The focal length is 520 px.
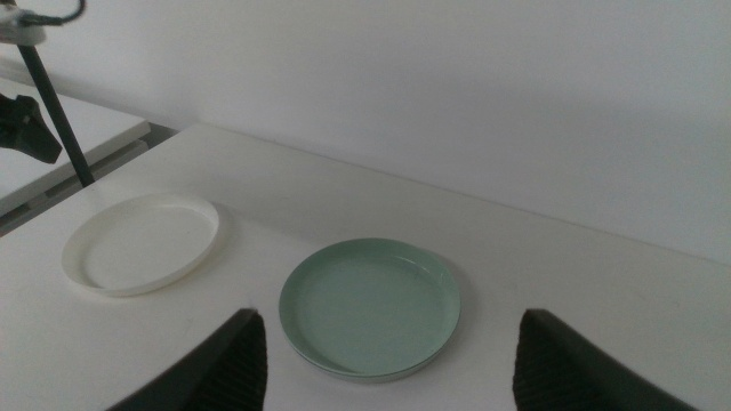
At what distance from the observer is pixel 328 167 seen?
2.512ft

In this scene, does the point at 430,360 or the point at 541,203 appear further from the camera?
the point at 541,203

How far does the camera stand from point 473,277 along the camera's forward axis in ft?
1.903

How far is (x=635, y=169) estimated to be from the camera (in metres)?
0.589

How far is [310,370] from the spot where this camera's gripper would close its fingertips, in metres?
0.399

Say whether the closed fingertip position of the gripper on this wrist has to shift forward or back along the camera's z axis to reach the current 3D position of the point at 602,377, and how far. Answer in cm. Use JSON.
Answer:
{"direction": "back", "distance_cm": 3.4}

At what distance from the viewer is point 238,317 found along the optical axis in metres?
0.108

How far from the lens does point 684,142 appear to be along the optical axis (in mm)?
545

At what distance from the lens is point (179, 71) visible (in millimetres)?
920

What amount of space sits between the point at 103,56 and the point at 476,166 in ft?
2.538

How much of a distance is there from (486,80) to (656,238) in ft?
0.913

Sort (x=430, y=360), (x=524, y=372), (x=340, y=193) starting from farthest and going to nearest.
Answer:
1. (x=340, y=193)
2. (x=430, y=360)
3. (x=524, y=372)

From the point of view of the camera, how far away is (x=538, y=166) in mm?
652

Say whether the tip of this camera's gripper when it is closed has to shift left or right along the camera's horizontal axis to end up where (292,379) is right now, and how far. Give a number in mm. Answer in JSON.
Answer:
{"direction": "left", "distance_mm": 75}

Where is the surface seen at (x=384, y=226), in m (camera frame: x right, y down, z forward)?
(0.023, 0.028, 0.654)

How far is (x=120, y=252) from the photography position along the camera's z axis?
2.067 feet

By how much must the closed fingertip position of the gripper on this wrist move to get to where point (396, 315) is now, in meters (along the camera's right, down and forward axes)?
(0.025, 0.082, 0.407)

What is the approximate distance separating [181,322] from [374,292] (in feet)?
0.672

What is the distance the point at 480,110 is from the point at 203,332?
41.5 centimetres

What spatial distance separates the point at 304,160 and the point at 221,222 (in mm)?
174

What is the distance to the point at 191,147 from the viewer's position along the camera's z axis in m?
0.827

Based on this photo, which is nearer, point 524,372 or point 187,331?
point 524,372

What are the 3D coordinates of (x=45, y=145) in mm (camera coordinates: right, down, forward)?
(-419, -77, 678)

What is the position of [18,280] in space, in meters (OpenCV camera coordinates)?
(-0.412, 0.090, 0.616)

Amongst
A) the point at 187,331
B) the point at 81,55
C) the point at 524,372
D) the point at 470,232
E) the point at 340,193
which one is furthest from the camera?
the point at 81,55

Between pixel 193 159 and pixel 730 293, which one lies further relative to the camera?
pixel 193 159
